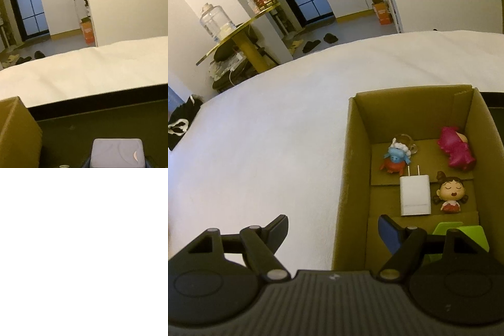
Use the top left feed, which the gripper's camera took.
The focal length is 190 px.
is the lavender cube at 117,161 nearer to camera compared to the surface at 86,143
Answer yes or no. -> Yes
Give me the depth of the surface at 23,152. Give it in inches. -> 7.9
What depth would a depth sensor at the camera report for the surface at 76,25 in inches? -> 99.9
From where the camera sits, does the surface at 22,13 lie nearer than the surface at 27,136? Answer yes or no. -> No
